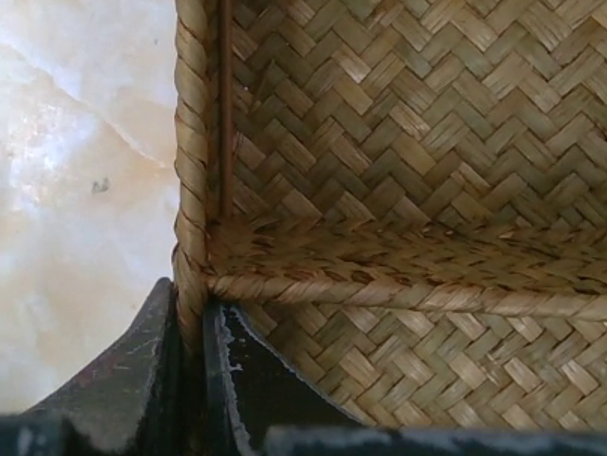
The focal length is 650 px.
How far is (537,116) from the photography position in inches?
6.83

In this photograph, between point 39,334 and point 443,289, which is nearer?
point 443,289

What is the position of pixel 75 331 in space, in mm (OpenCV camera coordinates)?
(-80, 36, 221)

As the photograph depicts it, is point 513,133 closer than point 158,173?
Yes

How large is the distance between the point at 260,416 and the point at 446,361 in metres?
0.116

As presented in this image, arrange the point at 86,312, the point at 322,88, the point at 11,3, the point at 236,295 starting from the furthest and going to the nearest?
the point at 86,312 → the point at 11,3 → the point at 322,88 → the point at 236,295

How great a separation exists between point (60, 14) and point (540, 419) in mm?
184

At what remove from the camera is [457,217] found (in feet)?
0.586

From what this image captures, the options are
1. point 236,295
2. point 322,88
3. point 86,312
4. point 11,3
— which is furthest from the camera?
point 86,312

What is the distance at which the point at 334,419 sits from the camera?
0.075m

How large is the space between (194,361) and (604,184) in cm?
12.7

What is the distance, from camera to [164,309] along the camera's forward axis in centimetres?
11.5

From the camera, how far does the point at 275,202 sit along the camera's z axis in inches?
7.06

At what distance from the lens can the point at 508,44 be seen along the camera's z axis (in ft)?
0.559

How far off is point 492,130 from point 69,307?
0.481ft

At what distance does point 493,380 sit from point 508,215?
44 mm

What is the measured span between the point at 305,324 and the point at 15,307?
111 mm

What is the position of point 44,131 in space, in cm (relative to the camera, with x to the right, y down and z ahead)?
(-8.7, -3.2, 20.6)

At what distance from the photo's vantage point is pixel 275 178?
17.8 cm

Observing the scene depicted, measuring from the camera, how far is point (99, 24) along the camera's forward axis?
19.7 centimetres

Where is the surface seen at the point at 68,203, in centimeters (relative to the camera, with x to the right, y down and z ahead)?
(-8.0, -0.8, 21.1)

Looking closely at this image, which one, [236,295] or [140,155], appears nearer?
[236,295]

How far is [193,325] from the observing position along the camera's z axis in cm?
11.3
